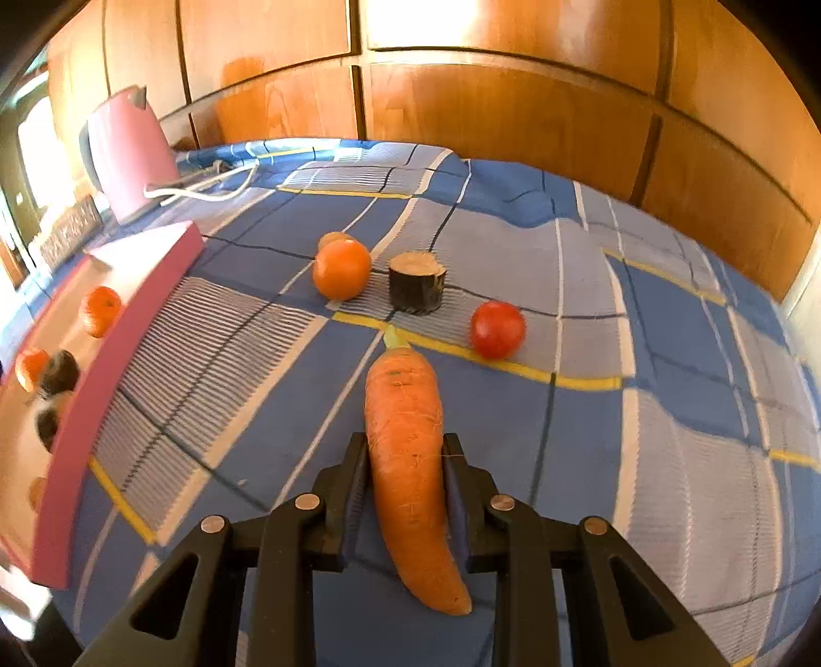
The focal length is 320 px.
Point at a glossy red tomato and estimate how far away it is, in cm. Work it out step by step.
Location: (497, 322)
Edges: (497, 301), (497, 358)
Apparent span = 358 - 301 = 57 px
Actual span ~ 2.8 cm
Distance from the camera = focal length * actual span / apparent span = 320 * 2.8 / 57 = 15.7 cm
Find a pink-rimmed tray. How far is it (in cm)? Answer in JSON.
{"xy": [143, 267], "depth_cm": 17.6}
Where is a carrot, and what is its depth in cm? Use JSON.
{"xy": [403, 406], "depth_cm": 10.8}
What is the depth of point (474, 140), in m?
0.328
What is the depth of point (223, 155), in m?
0.415
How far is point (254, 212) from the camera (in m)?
0.270
